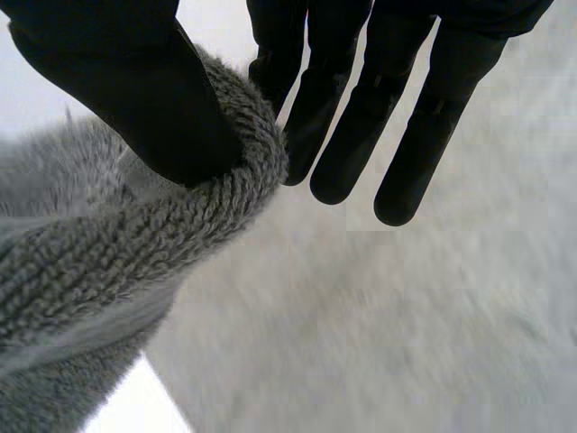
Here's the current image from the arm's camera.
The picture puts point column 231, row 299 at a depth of 79.5 cm.
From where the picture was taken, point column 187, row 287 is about 85.2 cm away.
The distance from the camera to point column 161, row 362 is 80.4 cm.
